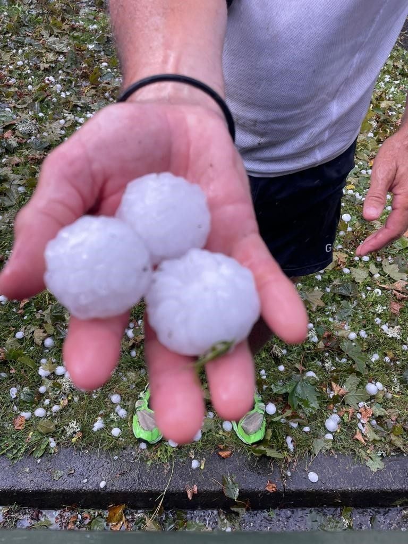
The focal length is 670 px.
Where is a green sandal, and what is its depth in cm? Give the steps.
Position in the image: (145, 420)
Edge pixels: (141, 392), (150, 443)
Span in the image = sqrt((150 - 141)^2 + (443 - 392)^2) = 52 px
Actual span: about 13.6 cm
Distance from the camera = focal length * actual span / span in the image = 670 * 13.6 / 52 = 175.2 cm
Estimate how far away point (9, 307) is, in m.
2.000
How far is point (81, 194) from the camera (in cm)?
122.1
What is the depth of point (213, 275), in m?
1.231
